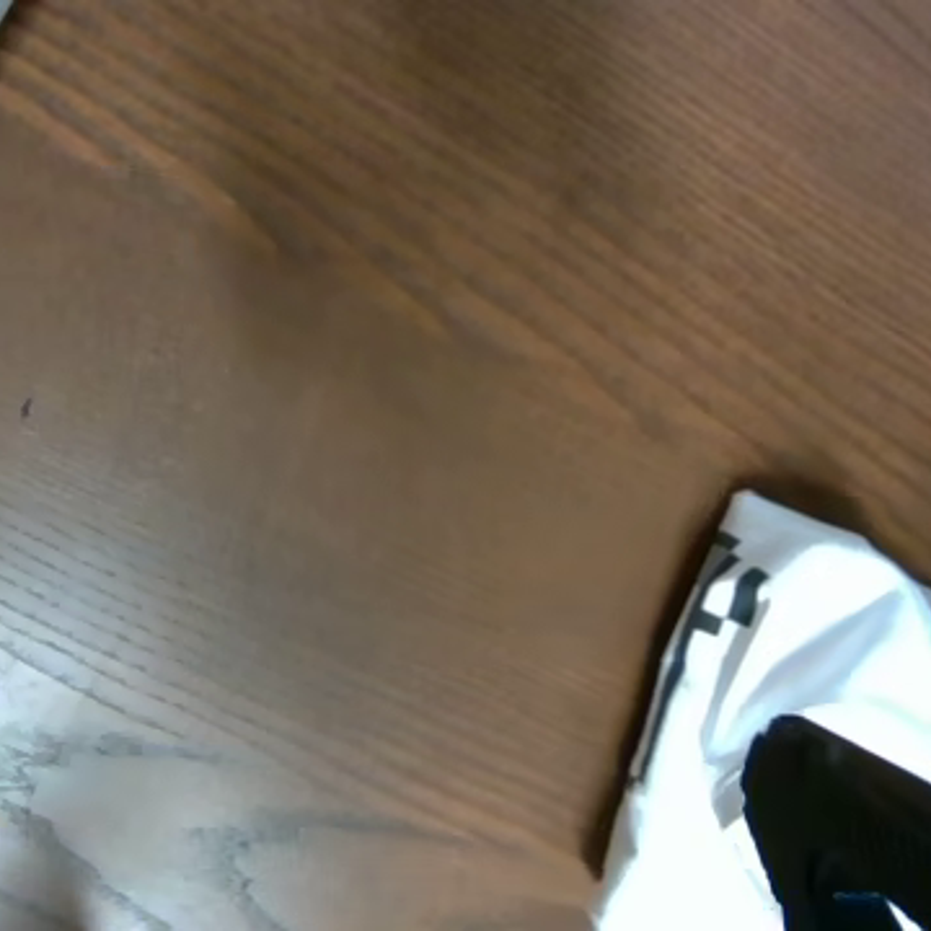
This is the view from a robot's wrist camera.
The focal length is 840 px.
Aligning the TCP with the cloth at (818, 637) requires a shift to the right.
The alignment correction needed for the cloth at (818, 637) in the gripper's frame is 17.1 cm to the right and 11.9 cm down.
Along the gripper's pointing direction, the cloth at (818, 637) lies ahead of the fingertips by 17.8 cm.
